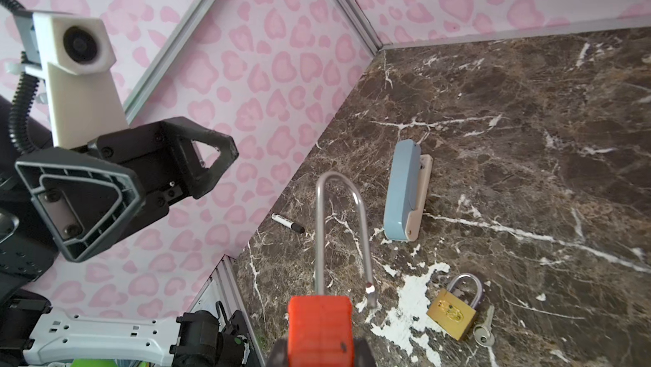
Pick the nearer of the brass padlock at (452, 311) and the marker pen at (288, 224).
The brass padlock, it seems.

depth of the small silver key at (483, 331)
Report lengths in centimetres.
Approximately 32.0 centimetres.

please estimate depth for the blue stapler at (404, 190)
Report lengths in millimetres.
422 millimetres.

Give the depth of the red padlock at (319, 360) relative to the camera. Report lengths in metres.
0.081 metres from the camera.

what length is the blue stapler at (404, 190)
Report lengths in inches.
close to 5.8 inches

